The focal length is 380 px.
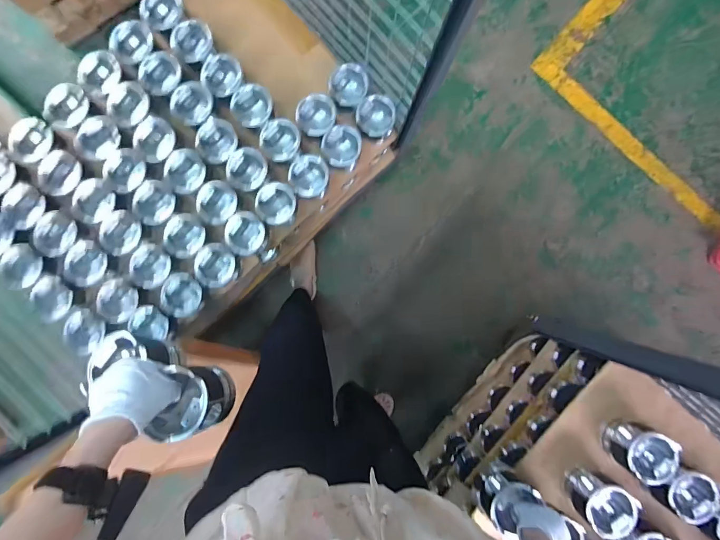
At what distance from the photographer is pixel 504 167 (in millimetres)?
1422

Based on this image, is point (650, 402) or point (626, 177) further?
point (626, 177)

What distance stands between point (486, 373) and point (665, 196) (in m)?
0.960

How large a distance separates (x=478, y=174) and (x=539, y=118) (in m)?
0.297

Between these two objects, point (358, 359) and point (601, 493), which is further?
point (358, 359)

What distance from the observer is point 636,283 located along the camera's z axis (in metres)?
1.480

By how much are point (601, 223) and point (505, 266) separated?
391mm

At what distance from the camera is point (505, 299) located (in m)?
1.427

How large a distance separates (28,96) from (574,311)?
84.99 inches

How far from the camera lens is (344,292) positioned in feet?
4.538

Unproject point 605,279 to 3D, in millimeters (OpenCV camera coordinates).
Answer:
(914, 36, 1409)

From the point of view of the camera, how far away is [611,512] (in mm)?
760

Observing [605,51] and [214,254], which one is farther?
[605,51]

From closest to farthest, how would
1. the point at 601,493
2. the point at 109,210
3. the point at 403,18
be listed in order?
the point at 403,18, the point at 601,493, the point at 109,210

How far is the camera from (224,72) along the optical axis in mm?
972

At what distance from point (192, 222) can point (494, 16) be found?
48.85 inches

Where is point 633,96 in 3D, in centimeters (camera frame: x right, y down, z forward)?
(102.7, -65.3, 142.5)

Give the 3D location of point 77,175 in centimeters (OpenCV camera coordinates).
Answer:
(-72.2, -24.2, 96.9)

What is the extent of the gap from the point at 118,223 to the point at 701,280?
1918 millimetres

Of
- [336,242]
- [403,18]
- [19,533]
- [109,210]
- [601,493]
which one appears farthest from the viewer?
[336,242]

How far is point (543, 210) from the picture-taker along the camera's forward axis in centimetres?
144.0

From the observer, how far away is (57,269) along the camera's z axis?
3.189 ft

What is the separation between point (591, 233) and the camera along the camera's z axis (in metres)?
1.425
